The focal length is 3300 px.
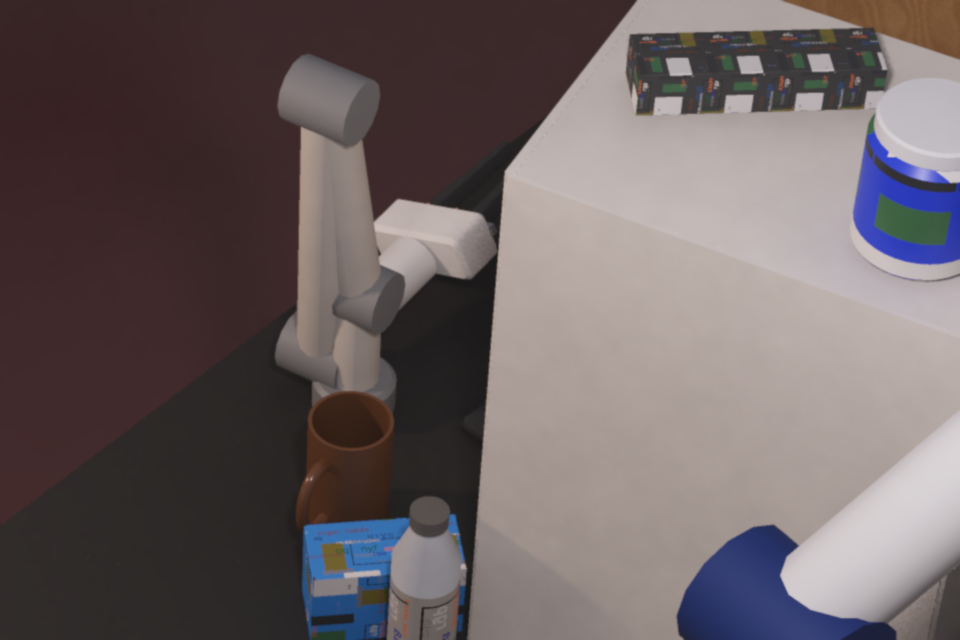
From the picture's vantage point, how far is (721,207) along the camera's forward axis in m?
2.239

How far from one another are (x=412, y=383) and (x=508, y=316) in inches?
19.19

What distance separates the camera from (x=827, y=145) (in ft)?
7.527

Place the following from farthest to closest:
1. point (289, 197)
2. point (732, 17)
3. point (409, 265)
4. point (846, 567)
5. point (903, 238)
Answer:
point (289, 197) > point (409, 265) > point (732, 17) > point (903, 238) > point (846, 567)

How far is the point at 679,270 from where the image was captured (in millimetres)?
2231

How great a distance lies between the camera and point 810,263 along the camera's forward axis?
220.1 centimetres

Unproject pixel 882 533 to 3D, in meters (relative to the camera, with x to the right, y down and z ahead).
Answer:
(0.241, 0.128, 1.980)

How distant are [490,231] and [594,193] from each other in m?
0.587

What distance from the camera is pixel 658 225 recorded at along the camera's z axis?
2.221 m

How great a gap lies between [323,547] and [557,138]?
1.466 ft

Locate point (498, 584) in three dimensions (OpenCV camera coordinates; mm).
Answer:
(14, 201, 2513)

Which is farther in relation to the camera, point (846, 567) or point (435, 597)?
point (435, 597)

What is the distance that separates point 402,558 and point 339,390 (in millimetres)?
297

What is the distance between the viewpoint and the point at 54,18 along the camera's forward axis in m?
4.287

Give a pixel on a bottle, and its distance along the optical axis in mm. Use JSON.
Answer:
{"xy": [425, 576], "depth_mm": 2478}

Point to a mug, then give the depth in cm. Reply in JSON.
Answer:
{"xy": [347, 461], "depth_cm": 259.9}

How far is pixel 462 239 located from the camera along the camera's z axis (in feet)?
9.174

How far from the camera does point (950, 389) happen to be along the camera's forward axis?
2186mm

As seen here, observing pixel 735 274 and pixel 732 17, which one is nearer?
pixel 735 274
